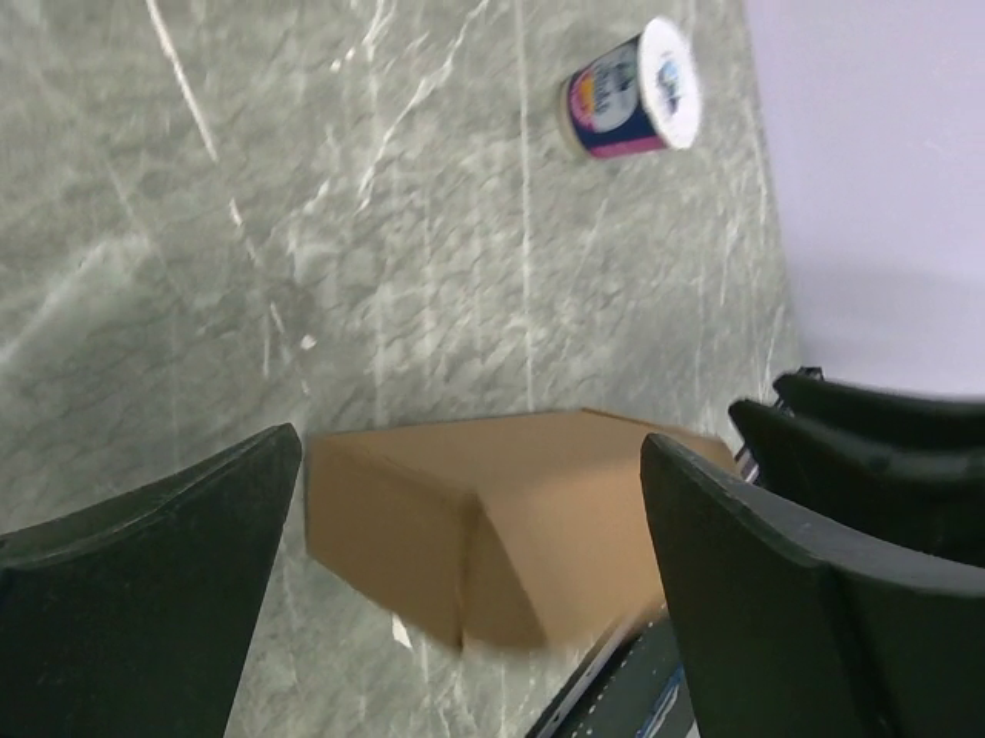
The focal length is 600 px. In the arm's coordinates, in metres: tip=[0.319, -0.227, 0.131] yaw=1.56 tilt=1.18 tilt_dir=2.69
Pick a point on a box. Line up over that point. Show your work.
Box: at (497, 531)
Spot straight below the gripper: (254, 439)
Error right in the image ≈ 0.026 m
Error up in the image ≈ -0.025 m
Image right, in the arm's axes = (cos(yaw), sin(yaw)) = (cos(1.56), sin(1.56)) = (0.011, 1.000)
Image up, in the arm's axes = (-sin(yaw), cos(yaw)) = (-1.000, 0.011)
Move = error right * image right + error up * image up = 0.026 * (0.011, 1.000) + (-0.025) * (-1.000, 0.011) = (0.025, 0.026) m
Goal = tip + move = (0.319, -0.227) + (0.025, 0.026) = (0.344, -0.201) m
Distance to move = sqrt(0.025^2 + 0.026^2) = 0.036 m
Lined up before moving (within 0.02 m)? 0.036 >= 0.02, so no
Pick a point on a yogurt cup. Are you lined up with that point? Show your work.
Yogurt cup: at (634, 100)
Spot straight below the gripper: (254, 439)
Error right in the image ≈ 0.174 m
Error up in the image ≈ 0.187 m
Image right, in the arm's axes = (cos(yaw), sin(yaw)) = (cos(1.56), sin(1.56)) = (0.011, 1.000)
Image up, in the arm's axes = (-sin(yaw), cos(yaw)) = (-1.000, 0.011)
Move = error right * image right + error up * image up = 0.174 * (0.011, 1.000) + 0.187 * (-1.000, 0.011) = (-0.185, 0.176) m
Goal = tip + move = (0.319, -0.227) + (-0.185, 0.176) = (0.134, -0.051) m
Distance to move = sqrt((-0.185)^2 + 0.176^2) = 0.255 m
Lined up (within 0.02 m)? 0.255 >= 0.02, so no
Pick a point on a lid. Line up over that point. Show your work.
Lid: at (668, 76)
Spot straight below the gripper: (254, 439)
Error right in the image ≈ 0.200 m
Error up in the image ≈ 0.210 m
Image right, in the arm's axes = (cos(yaw), sin(yaw)) = (cos(1.56), sin(1.56)) = (0.011, 1.000)
Image up, in the arm's axes = (-sin(yaw), cos(yaw)) = (-1.000, 0.011)
Move = error right * image right + error up * image up = 0.200 * (0.011, 1.000) + 0.210 * (-1.000, 0.011) = (-0.208, 0.202) m
Goal = tip + move = (0.319, -0.227) + (-0.208, 0.202) = (0.111, -0.025) m
Distance to move = sqrt((-0.208)^2 + 0.202^2) = 0.290 m
Lined up before moving (within 0.02 m)? 0.290 >= 0.02, so no
